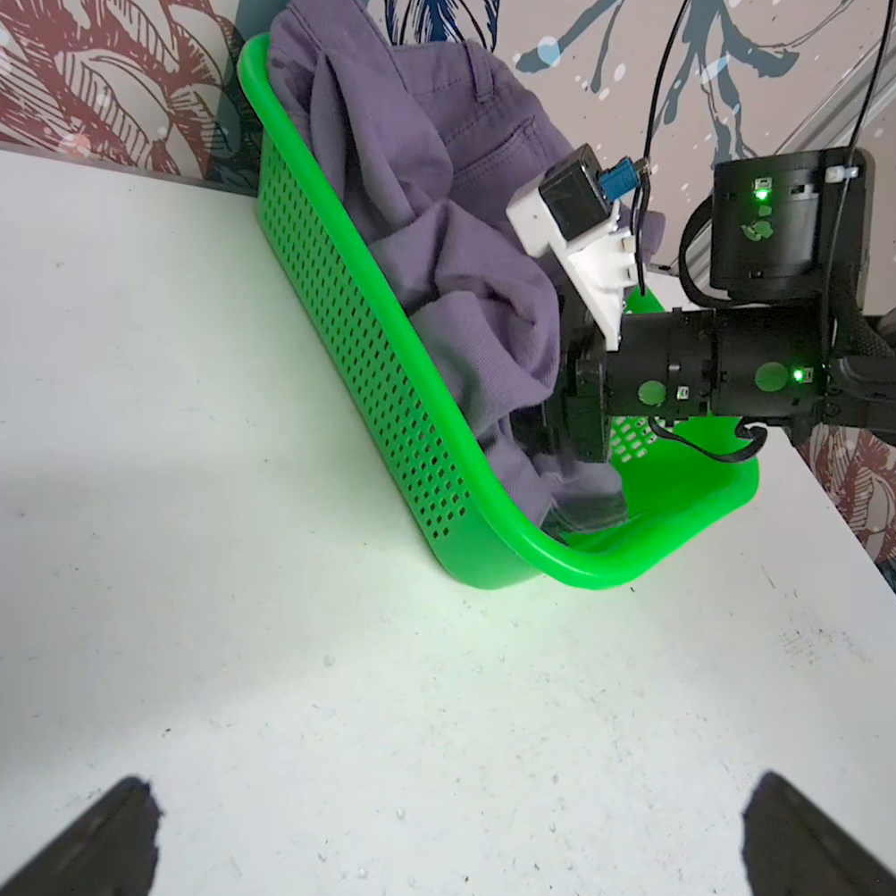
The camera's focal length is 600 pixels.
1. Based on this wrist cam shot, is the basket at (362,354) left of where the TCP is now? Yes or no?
Yes.
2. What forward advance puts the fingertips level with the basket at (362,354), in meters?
Still 0.273m.
